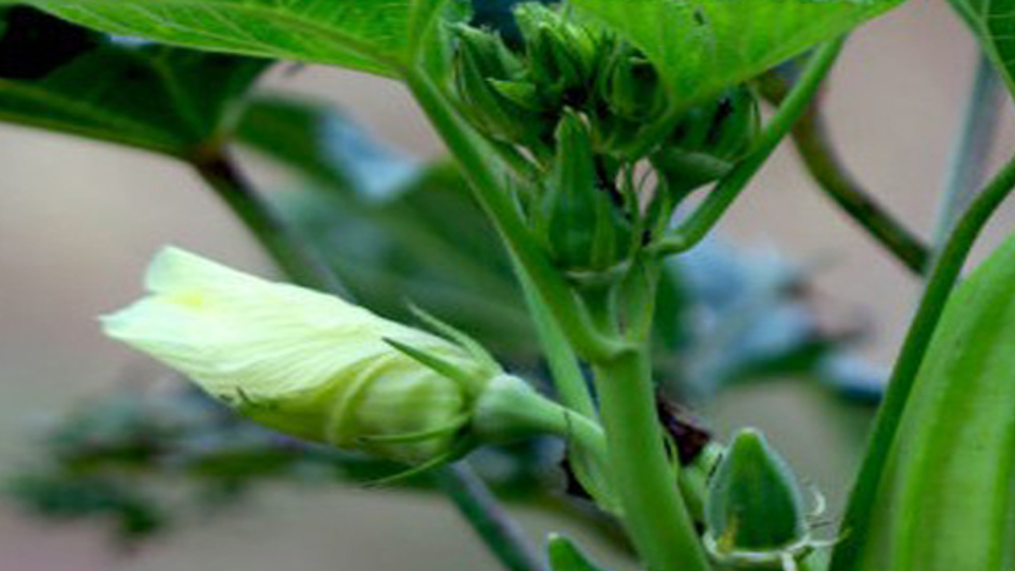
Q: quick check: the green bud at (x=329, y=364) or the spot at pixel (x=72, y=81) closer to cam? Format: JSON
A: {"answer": "green bud at (x=329, y=364)"}
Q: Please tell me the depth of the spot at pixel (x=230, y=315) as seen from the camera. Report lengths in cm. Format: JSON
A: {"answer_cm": 52.4}
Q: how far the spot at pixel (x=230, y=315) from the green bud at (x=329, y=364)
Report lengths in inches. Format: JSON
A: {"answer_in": 0.7}
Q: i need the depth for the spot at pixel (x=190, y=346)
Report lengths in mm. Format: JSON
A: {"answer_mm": 522}
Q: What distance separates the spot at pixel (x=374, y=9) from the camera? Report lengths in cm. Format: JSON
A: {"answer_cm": 49.3}
